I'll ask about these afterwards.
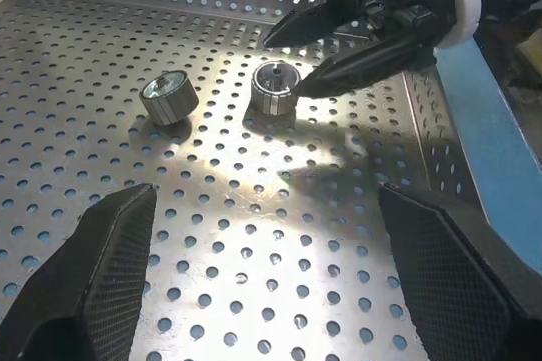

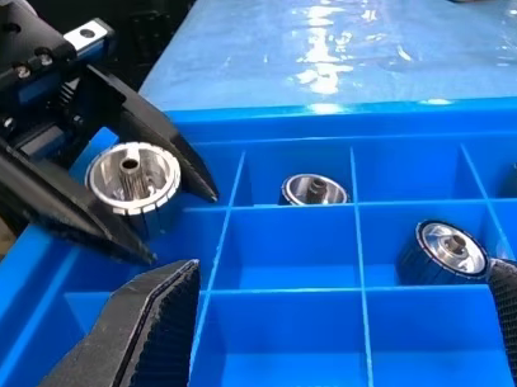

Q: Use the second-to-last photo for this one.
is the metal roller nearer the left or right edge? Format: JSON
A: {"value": "left"}
